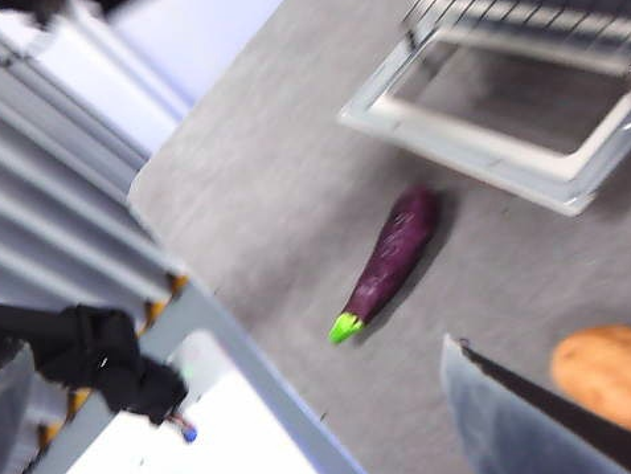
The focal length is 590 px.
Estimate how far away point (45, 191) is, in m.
1.582
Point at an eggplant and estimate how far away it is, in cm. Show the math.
Location: (393, 258)
Edge pixels: (356, 334), (429, 190)
Size in the image = √((429 − 356)² + (334 − 190)²) = 161 px
Physical size ≈ 14.9 cm
Depth = focal length × physical size / size in the image = 590 × 14.9 / 161 = 54.6 cm
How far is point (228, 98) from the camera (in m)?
0.899
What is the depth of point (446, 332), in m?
0.508
